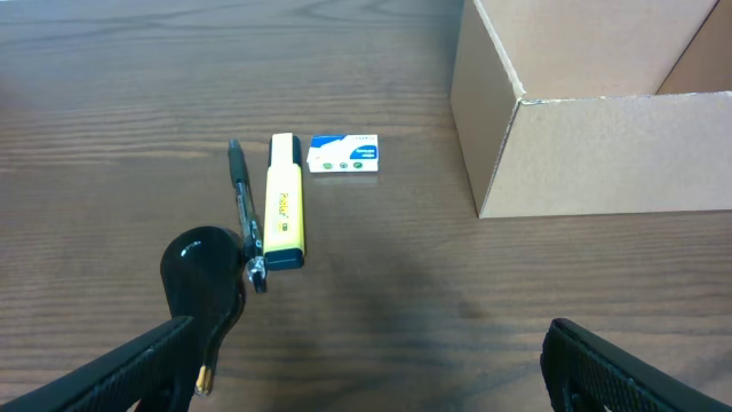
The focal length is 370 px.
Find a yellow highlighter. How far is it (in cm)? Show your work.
Position in the image: (283, 206)
Edge pixels: (265, 201), (302, 201)
Size in the image = 302 - 265 = 37 px
Real size: about 2.5 cm
Depth = focal length * real size / size in the image = 370 * 2.5 / 37 = 25.0 cm
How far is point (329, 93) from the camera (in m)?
0.35
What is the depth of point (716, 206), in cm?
25.6
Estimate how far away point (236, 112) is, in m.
0.34
